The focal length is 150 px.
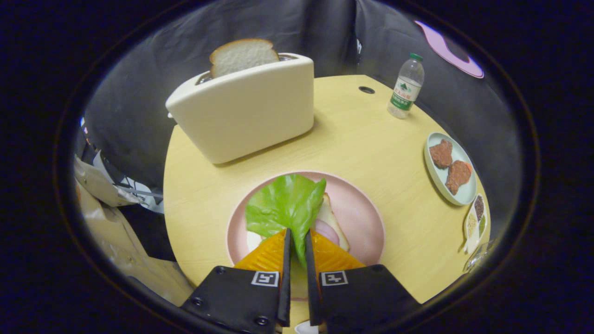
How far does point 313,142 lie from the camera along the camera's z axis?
276 millimetres

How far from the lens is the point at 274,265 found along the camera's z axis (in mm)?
81

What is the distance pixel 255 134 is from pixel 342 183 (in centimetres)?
15.2

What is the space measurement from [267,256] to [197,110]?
193 millimetres

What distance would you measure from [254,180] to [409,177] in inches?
10.93

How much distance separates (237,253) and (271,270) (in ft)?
0.389

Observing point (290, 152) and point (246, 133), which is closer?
point (246, 133)

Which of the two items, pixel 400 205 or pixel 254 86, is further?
pixel 400 205

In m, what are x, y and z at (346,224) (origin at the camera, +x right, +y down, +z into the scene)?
(0.061, 0.079, 0.186)

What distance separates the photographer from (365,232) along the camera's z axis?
17.6cm

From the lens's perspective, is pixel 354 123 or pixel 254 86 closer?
pixel 254 86

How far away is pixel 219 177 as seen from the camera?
0.242 meters

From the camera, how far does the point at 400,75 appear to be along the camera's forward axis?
0.219 m

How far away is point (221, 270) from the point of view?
62mm

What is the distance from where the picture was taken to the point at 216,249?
179 mm

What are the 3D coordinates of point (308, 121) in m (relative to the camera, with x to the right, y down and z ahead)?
(0.013, -0.105, 0.254)

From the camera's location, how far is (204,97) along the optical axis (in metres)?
0.128
